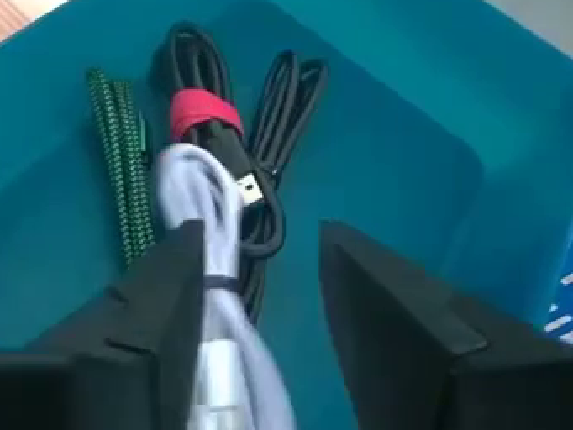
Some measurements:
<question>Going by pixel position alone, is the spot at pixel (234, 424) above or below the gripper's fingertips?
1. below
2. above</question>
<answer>1. below</answer>
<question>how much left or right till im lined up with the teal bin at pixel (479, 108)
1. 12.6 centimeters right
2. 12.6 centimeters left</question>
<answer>1. 12.6 centimeters right</answer>
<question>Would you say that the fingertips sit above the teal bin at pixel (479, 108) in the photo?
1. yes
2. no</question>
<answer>2. no</answer>
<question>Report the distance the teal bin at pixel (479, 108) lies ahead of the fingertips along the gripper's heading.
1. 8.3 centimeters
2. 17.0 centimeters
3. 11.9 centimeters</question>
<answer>2. 17.0 centimeters</answer>
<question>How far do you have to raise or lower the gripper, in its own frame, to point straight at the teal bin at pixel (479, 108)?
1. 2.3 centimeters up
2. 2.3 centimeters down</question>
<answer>2. 2.3 centimeters down</answer>
